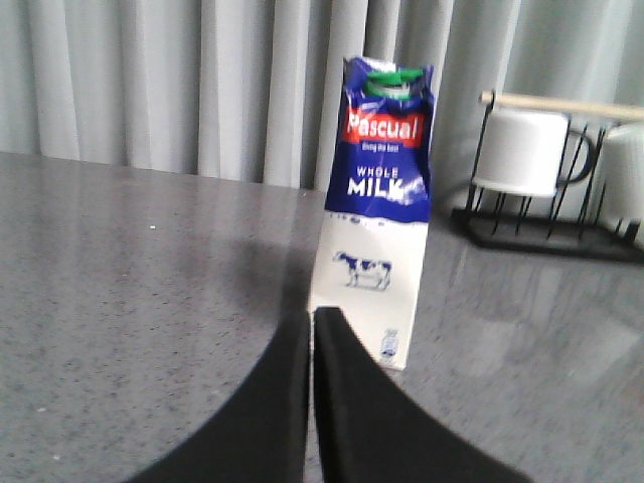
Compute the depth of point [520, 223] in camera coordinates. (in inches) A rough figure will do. 28 in.
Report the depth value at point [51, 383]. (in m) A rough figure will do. 0.29 m.
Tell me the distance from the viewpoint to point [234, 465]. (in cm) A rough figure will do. 6 cm.
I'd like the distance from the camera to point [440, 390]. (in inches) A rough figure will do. 13 in.
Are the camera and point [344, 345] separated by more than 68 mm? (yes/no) Yes.
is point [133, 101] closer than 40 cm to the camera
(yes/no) No.
